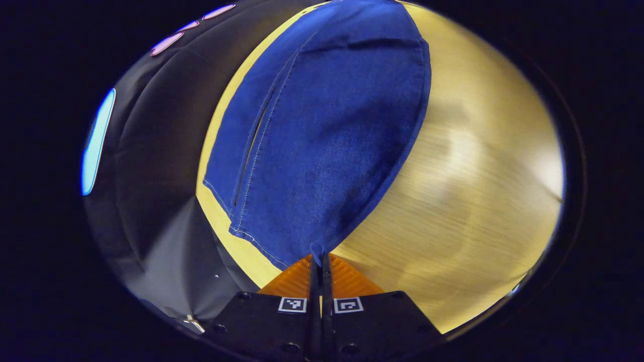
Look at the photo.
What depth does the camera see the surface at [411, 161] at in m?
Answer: 0.108 m
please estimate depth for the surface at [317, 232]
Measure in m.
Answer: 0.150 m
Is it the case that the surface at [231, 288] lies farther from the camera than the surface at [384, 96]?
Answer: yep
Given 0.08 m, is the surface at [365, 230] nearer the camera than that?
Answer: nope
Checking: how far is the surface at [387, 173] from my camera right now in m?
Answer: 0.117 m
